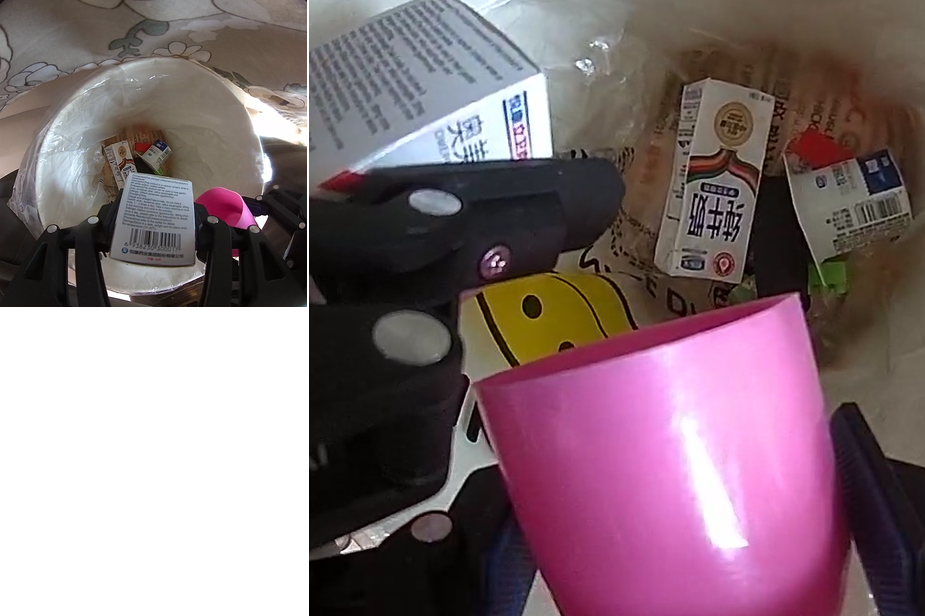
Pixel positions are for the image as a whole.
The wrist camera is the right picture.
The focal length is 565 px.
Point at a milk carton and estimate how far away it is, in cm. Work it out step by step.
Position in the image: (714, 204)
Edges: (697, 278), (731, 82)
Size in pixels = √((731 - 697)² + (278 - 82)²) = 199 px
Physical size ≈ 11.7 cm
Depth = focal length · physical size / size in pixels = 565 · 11.7 / 199 = 33.2 cm
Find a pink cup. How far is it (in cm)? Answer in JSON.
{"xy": [677, 507], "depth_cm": 7.5}
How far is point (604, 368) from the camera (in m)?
0.073
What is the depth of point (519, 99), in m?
0.078
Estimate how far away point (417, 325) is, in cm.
5.2
